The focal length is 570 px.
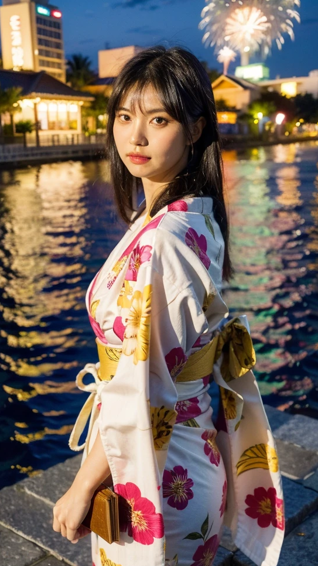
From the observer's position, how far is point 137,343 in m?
1.23

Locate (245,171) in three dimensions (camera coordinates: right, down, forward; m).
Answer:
(4.51, -5.80, 29.55)

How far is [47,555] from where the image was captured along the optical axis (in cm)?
211

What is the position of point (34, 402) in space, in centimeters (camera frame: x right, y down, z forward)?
(-115, 111, 530)

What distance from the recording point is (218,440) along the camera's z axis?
1688 mm

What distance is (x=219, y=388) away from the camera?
65.5 inches

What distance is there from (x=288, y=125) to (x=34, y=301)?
71919 millimetres

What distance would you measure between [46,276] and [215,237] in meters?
8.28

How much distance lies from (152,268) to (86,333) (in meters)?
5.82

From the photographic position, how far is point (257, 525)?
1.68 m

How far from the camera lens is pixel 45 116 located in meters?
48.2

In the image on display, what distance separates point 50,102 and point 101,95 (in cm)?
693

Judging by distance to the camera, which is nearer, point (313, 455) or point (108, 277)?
point (108, 277)

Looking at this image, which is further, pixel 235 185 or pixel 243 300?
pixel 235 185

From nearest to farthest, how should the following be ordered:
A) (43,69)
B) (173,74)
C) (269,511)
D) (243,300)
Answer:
1. (173,74)
2. (269,511)
3. (243,300)
4. (43,69)

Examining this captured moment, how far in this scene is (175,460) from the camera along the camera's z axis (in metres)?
1.37

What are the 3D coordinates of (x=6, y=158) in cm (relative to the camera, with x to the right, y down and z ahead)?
(-804, -655, 2999)

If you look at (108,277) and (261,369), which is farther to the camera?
(261,369)

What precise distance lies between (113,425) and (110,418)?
16 millimetres

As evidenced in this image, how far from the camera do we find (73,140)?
39189mm

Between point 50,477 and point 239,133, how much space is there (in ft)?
208

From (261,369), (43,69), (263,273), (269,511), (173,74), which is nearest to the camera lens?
(173,74)

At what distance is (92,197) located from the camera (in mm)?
19339
